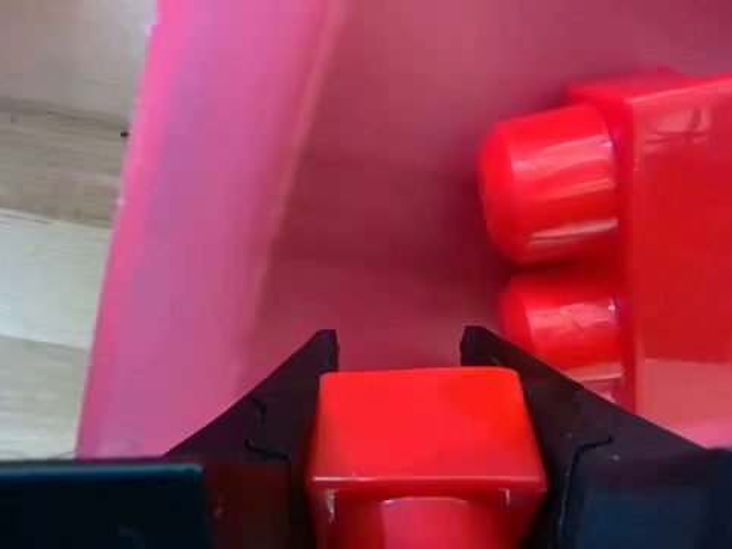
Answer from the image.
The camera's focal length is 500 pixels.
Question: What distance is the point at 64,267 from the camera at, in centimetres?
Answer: 11.0 centimetres, roughly.

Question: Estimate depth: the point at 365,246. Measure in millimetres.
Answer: Maybe 113 millimetres.

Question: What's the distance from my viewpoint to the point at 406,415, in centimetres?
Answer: Its depth is about 7.1 centimetres.

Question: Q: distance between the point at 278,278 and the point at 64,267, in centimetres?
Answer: My estimate is 4.8 centimetres.

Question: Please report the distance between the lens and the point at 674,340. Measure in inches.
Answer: Roughly 3.8 inches.

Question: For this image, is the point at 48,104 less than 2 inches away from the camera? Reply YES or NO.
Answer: NO

